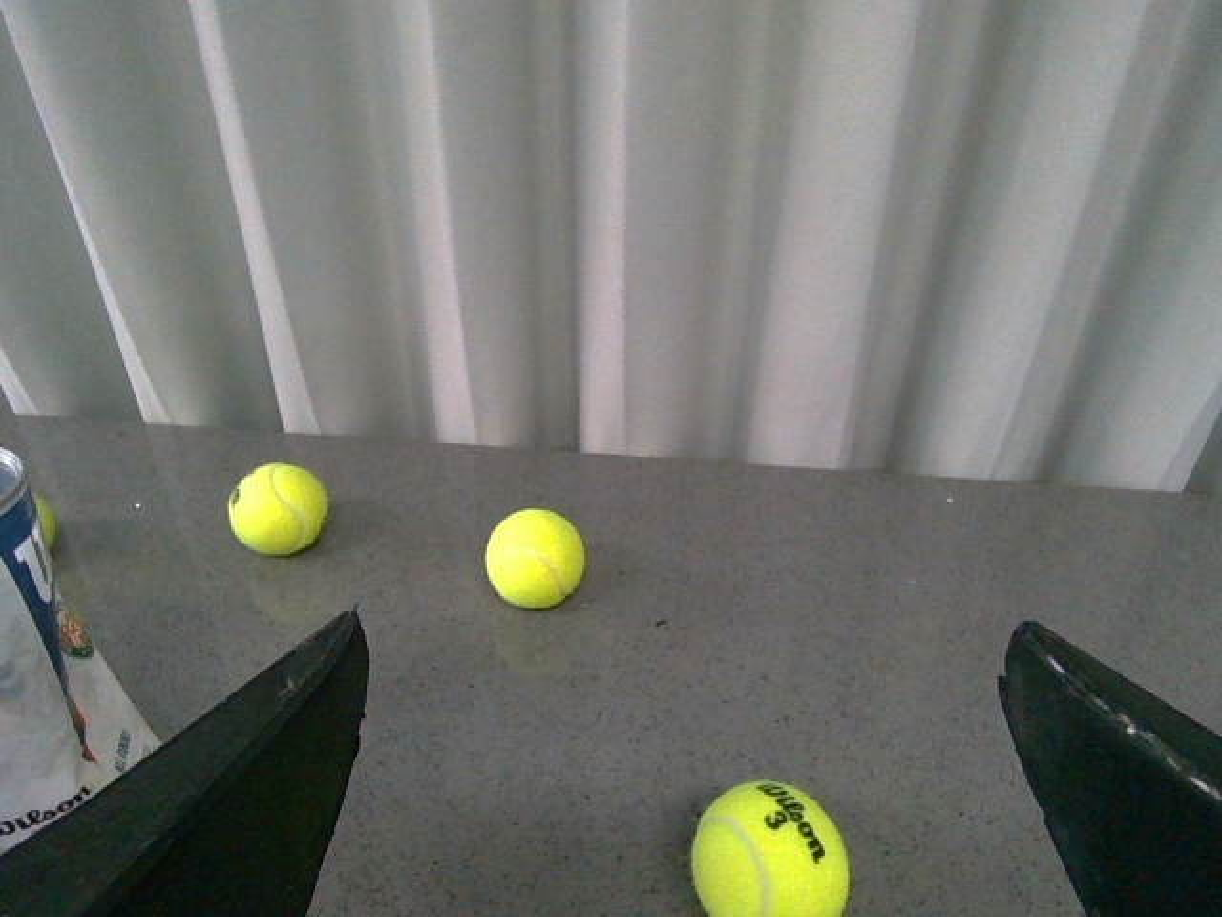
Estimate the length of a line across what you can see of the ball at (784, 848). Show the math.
Actual size ≈ 6.5 cm
Endpoints: (692, 848), (844, 848)
Size in the image = 844 - 692 = 152 px
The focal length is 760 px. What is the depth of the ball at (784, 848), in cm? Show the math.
Distance from the camera = focal length × actual size / size in the image = 760 × 6.5 / 152 = 32.5 cm
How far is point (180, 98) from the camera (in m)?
0.605
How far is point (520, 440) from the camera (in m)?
0.743
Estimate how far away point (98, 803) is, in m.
0.066
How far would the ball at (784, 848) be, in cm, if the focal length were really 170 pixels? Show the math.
Distance from the camera = focal length × actual size / size in the image = 170 × 6.5 / 152 = 7.3 cm
